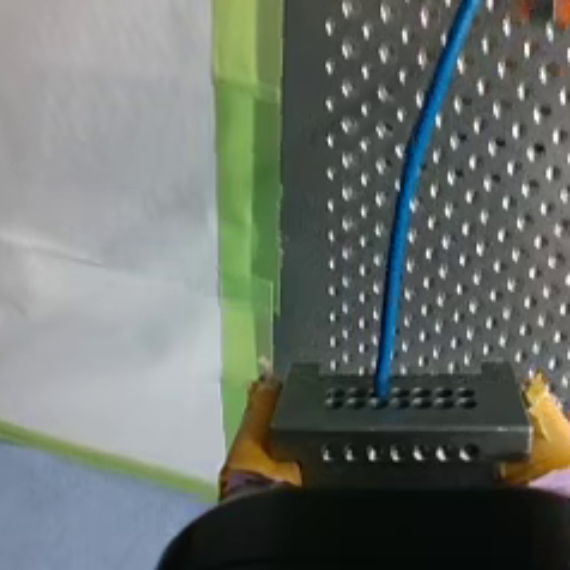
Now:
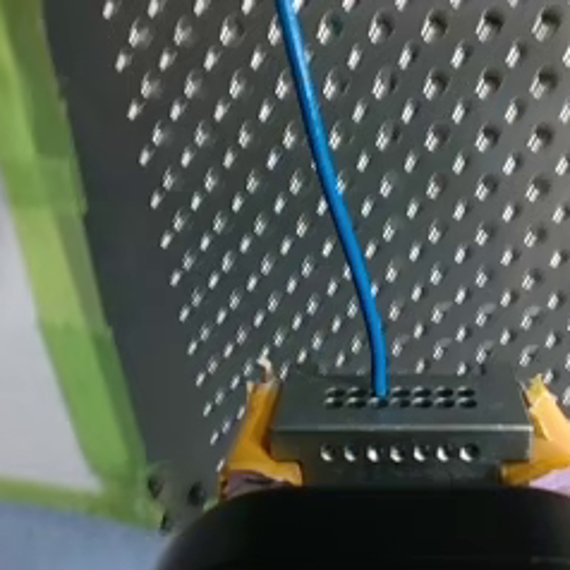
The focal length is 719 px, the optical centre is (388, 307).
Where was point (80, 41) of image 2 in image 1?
[307, 214]
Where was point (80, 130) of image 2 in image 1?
[290, 265]
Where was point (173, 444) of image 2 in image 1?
hidden
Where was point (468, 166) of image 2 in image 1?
[564, 338]
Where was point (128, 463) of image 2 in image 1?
hidden
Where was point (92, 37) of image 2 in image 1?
[316, 213]
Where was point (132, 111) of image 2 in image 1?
[332, 261]
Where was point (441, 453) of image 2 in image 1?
moved
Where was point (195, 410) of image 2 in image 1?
hidden
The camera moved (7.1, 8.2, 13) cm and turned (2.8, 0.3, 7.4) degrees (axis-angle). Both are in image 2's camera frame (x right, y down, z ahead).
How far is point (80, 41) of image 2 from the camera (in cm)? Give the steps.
In image 1: (307, 214)
Lens distortion: small
With the camera's turn undone = (307, 214) rotated by (-2.8, -0.3, -7.4) degrees = (295, 261)
Shift in y = 261 - 41 = 220 px
Pixels from centre = 261 - 307 = -46 px
Depth = (focal length · move down - pixels from centre · move ahead) / shift = (719 · 8.2 - (-46) · 13) / 220 = (5895.8 - (-598)) / 220 = 6493.8 / 220 = 29.5 cm
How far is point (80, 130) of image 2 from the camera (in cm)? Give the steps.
In image 1: (290, 265)
Lens distortion: small
With the camera's turn undone = (290, 265) rotated by (-2.8, -0.3, -7.4) degrees = (284, 313)
Shift in x = 284 - 80 = 204 px
Pixels from centre = 284 - 388 = -104 px
Depth = (focal length · move right - pixels from centre · move ahead) / shift = (719 · 7.1 - (-104) · 13) / 204 = (5104.9 - (-1352)) / 204 = 6456.9 / 204 = 31.7 cm
